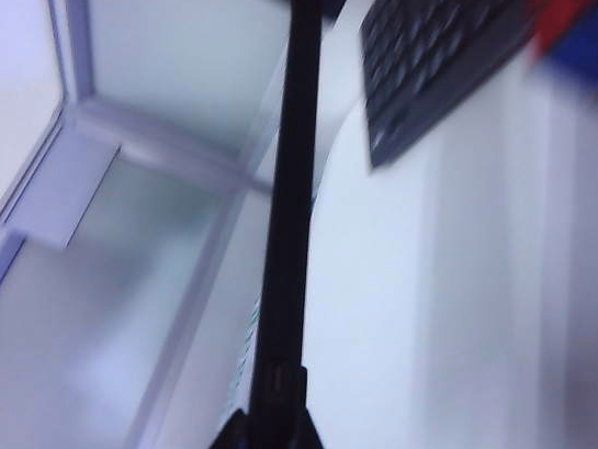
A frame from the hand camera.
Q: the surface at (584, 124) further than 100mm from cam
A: Yes
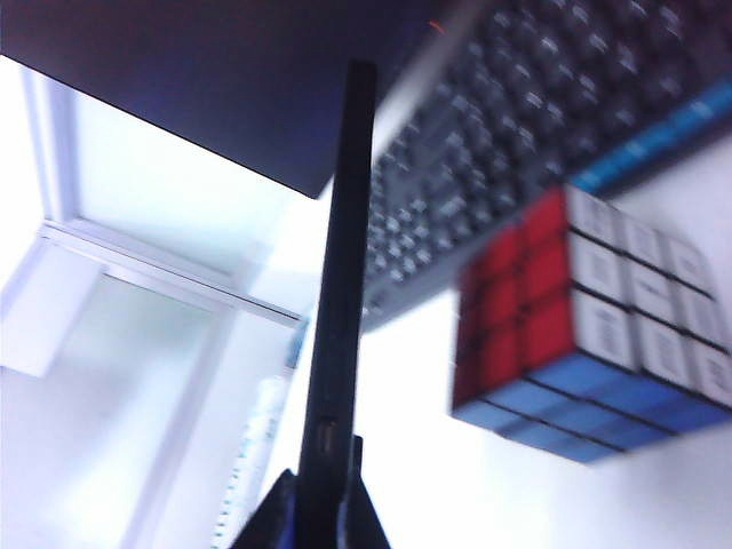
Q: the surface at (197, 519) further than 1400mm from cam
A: No
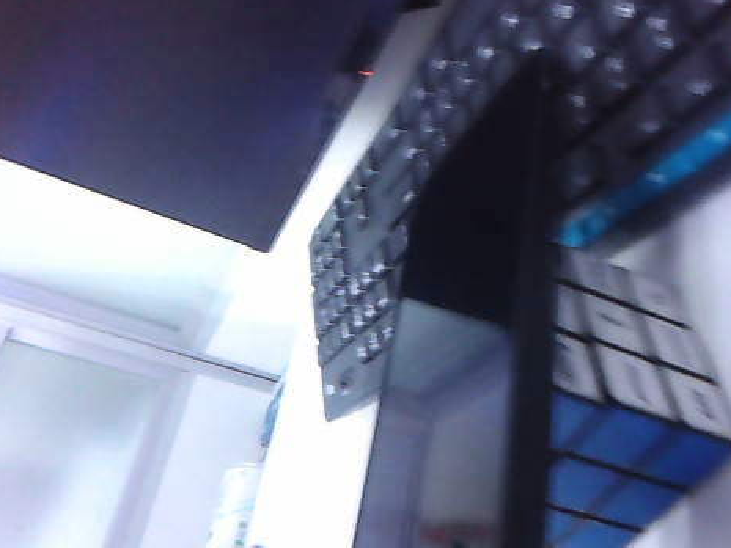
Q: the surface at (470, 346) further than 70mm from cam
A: Yes
